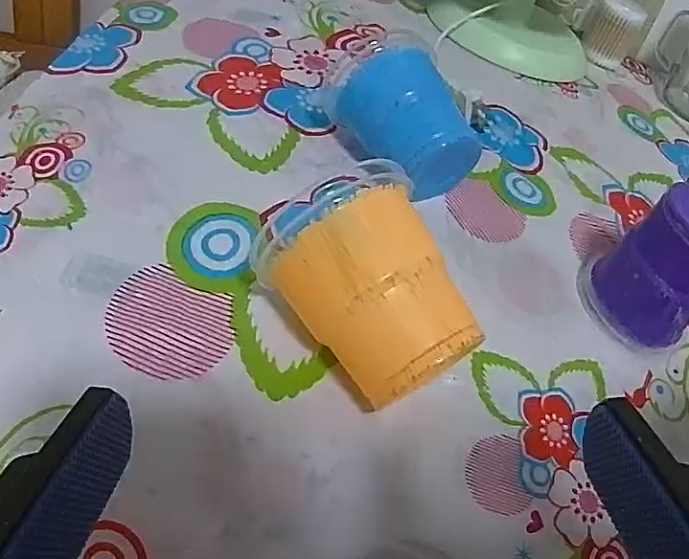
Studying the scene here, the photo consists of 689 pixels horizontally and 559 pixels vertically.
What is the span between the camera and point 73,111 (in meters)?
0.320

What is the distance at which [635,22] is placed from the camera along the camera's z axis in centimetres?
53.6

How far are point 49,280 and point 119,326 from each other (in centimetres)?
4.2

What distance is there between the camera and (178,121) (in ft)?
1.106

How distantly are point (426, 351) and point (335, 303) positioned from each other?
0.125ft

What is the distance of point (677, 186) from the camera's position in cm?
27.4

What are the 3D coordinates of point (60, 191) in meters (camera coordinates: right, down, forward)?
(-0.147, -0.043, 0.277)

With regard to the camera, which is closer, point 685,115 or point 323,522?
point 323,522

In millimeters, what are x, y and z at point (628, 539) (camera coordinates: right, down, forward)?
(50, 48, 90)

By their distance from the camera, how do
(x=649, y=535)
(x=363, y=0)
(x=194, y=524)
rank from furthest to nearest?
(x=363, y=0), (x=194, y=524), (x=649, y=535)

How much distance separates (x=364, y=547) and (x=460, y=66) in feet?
1.329

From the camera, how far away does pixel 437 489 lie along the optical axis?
0.225m

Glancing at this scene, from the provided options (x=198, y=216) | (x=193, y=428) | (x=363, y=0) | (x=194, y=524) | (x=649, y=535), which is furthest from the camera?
(x=363, y=0)

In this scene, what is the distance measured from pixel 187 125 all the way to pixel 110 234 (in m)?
0.100

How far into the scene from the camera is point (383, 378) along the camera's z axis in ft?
0.702

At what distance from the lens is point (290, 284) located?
0.753ft

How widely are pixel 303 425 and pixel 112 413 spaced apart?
0.433ft

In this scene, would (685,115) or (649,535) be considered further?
(685,115)

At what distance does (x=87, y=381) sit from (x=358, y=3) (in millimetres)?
443

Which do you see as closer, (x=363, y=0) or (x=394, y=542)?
(x=394, y=542)

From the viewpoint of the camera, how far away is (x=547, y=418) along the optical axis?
0.852 feet

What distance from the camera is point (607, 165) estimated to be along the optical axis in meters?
0.429

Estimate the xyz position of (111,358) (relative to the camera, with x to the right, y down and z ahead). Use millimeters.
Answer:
(-95, 34, 228)
